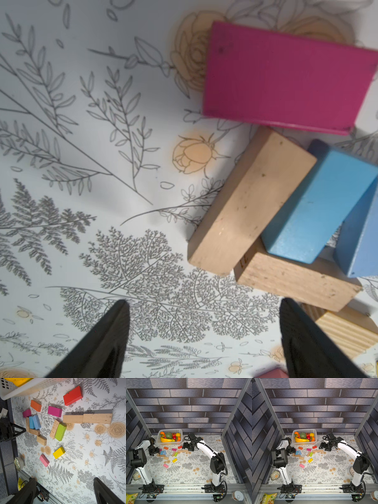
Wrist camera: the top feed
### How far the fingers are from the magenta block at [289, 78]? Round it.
4 inches

